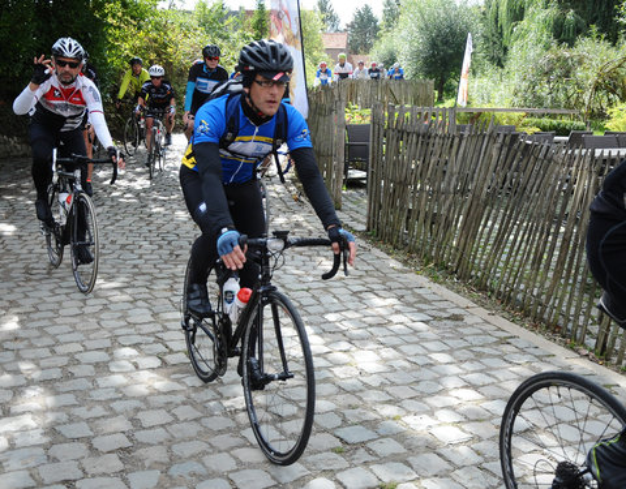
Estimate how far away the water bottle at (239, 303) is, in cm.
391.6
